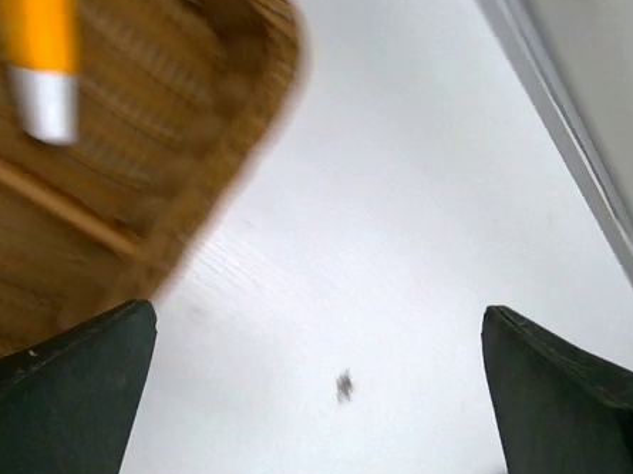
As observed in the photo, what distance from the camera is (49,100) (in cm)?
22.4

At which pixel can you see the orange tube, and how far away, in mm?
[29, 0], 213 mm

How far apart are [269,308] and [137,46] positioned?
16.7cm

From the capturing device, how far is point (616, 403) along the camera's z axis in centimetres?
7.9

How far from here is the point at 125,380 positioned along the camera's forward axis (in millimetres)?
131

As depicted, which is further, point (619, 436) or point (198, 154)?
point (198, 154)

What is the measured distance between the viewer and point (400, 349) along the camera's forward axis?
0.42 metres

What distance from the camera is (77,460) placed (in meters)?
0.11

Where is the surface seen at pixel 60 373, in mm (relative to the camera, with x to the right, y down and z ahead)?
(-46, 25, 100)

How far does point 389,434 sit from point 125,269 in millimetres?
283

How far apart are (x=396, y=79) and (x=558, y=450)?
0.979ft

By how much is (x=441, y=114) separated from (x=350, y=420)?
0.23 metres

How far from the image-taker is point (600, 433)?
3.15 inches

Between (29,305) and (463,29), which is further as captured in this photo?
(463,29)

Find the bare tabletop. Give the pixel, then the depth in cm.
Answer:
(356, 228), 37.0 cm

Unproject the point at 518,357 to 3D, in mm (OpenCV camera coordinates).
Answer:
(43, 26, 116)

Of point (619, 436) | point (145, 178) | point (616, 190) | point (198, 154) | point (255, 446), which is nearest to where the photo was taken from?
point (619, 436)

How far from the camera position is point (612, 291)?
56.8cm

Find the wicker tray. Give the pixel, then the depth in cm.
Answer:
(242,86), 25.4 cm

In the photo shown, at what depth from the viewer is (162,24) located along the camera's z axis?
0.877 feet
